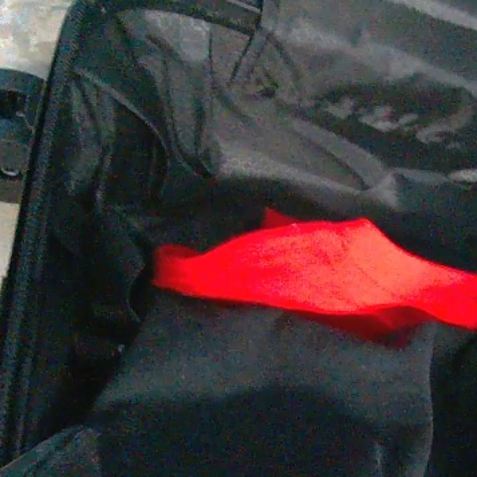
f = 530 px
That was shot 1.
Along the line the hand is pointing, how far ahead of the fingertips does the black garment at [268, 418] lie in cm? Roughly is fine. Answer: 8 cm.
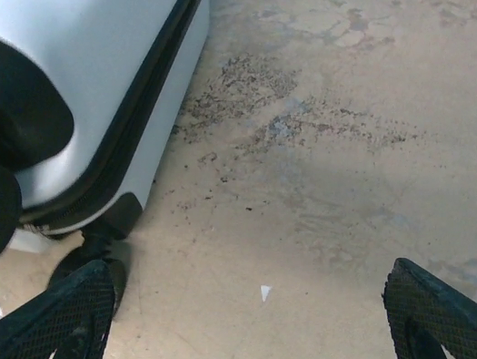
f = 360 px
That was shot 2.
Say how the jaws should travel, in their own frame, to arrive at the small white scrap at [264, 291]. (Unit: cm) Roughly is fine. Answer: 2 cm to the right, 18 cm down and 15 cm forward.
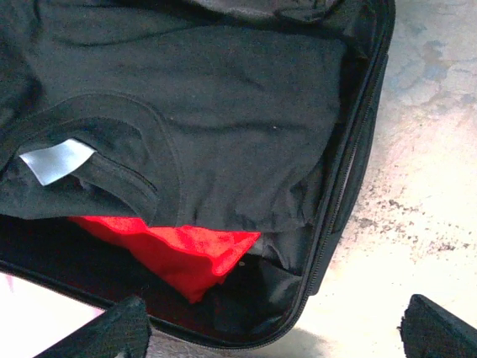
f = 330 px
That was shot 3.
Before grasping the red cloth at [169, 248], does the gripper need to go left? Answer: Yes.
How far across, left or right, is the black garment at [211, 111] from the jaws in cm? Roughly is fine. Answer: 5 cm to the left.
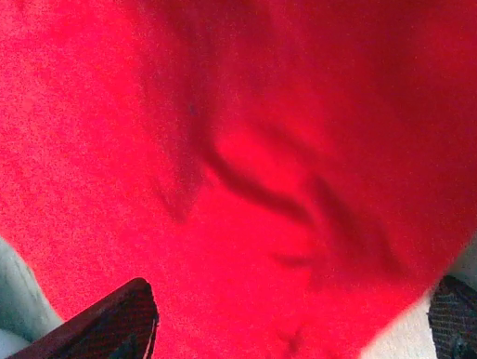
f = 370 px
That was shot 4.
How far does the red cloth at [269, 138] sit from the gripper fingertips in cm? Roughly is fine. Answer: 4 cm.
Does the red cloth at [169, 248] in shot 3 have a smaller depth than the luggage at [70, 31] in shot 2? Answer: No.
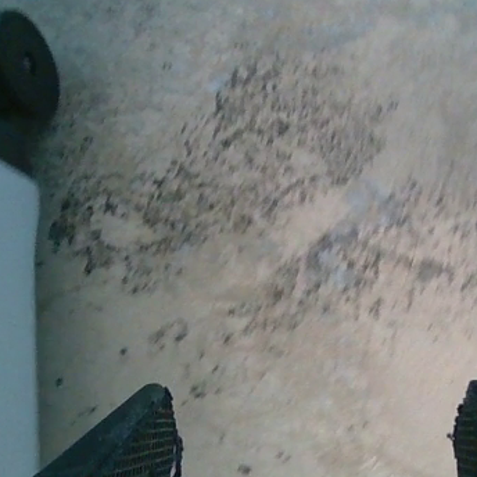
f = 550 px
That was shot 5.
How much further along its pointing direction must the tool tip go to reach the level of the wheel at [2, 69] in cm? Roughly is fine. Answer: 19 cm.
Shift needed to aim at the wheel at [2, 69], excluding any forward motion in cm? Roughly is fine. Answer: 15 cm to the left and 2 cm up.
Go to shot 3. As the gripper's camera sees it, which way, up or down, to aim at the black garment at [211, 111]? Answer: Up.
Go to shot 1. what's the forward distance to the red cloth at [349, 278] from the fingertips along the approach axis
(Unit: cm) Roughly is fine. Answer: 16 cm.
